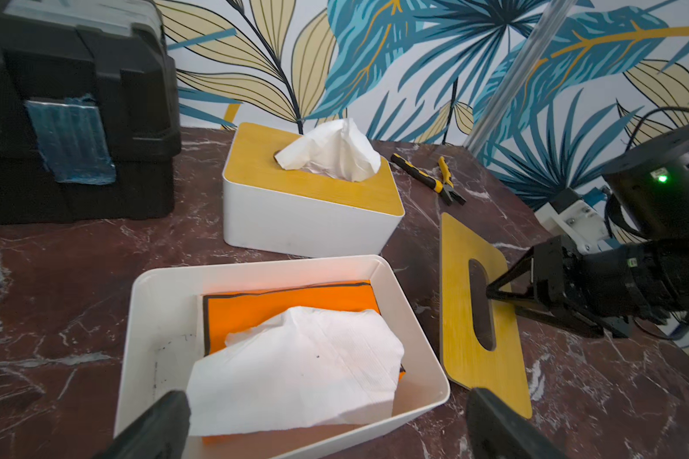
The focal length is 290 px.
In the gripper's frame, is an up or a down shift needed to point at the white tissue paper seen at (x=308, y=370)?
It's down in the gripper's frame.
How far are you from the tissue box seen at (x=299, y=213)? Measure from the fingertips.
It's 24.7cm.
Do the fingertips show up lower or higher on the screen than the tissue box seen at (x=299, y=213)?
In the shot, the fingertips appear lower than the tissue box seen at (x=299, y=213).
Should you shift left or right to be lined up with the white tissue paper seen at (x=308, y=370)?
Left, as far as I can tell.
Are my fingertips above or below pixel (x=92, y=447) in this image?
The fingertips appear above pixel (x=92, y=447) in the image.
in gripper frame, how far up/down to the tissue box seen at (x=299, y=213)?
Go 3.8cm down.
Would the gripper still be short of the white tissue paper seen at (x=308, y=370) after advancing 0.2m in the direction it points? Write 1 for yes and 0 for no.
0
